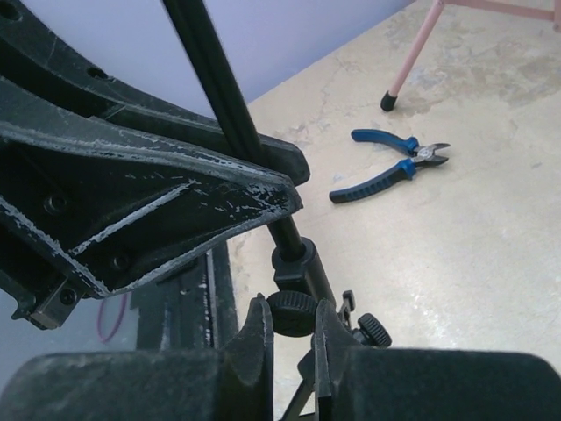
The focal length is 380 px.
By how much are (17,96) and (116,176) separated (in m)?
0.034

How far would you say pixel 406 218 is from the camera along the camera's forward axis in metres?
0.420

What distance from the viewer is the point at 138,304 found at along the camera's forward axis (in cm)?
55.2

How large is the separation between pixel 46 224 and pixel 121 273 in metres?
0.030

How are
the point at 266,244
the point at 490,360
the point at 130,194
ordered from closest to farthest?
the point at 490,360 < the point at 130,194 < the point at 266,244

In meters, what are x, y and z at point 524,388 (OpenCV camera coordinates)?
(0.020, 0.015, 0.030)

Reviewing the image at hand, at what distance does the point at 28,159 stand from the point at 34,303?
0.160 ft

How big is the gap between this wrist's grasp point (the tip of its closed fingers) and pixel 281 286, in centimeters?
1.2

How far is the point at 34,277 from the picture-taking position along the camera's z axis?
5.35 inches

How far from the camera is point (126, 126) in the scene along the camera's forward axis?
131 mm

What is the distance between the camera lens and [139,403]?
0.101ft

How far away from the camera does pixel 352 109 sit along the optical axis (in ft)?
1.954

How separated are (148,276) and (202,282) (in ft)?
1.280

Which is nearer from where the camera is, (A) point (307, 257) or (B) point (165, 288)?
(A) point (307, 257)

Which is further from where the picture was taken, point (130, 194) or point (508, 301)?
point (508, 301)

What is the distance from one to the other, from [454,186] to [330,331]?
1.205ft

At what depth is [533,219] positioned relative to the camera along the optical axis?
0.345m

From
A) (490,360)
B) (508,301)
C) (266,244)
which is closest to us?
(490,360)

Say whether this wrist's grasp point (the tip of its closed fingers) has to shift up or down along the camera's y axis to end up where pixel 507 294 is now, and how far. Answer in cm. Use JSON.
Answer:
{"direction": "down", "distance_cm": 3.5}

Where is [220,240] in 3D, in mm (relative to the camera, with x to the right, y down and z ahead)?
(-21, 11, 136)

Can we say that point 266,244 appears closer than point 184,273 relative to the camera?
Yes

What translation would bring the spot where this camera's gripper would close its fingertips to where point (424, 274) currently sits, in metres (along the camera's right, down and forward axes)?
(0.137, 0.026, 0.223)

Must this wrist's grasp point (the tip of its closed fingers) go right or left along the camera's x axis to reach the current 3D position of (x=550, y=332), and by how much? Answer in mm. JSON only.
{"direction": "right", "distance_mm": 207}

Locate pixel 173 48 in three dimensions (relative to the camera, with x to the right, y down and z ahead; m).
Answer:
(-0.199, -0.301, 0.721)

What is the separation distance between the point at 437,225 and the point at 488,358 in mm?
391

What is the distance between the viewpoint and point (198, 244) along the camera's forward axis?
137 mm

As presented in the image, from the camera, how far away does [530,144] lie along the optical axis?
1.302 ft
